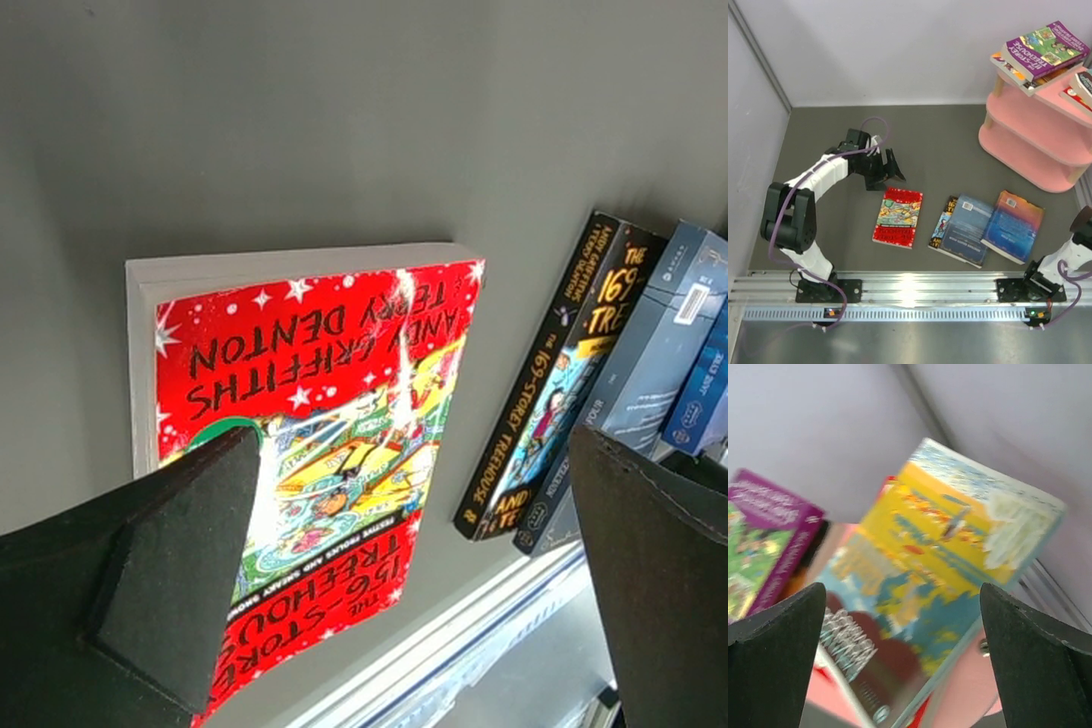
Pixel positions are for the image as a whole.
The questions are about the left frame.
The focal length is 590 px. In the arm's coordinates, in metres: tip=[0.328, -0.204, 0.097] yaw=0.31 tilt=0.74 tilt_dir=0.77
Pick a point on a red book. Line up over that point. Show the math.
Red book: pixel (311, 412)
Going straight down, the gripper lands at: (295, 349)
Error right in the picture ≈ 0.004 m
Error up in the picture ≈ -0.027 m
Picture right, in the arm's axes = (cos(yaw), sin(yaw)) = (cos(0.31), sin(0.31)) = (0.952, 0.305)
Picture up, in the arm's axes = (-sin(yaw), cos(yaw)) = (-0.305, 0.952)
Move = error right × picture right + error up × picture up = 0.004 × (0.952, 0.305) + (-0.027) × (-0.305, 0.952) = (0.012, -0.024) m
New position = tip + move = (0.328, -0.204) + (0.012, -0.024) = (0.340, -0.228) m
Distance to move = √(0.012² + (-0.024)²) = 0.027 m
Already lined up (within 0.02 m)? 0.027 ≥ 0.02, so no
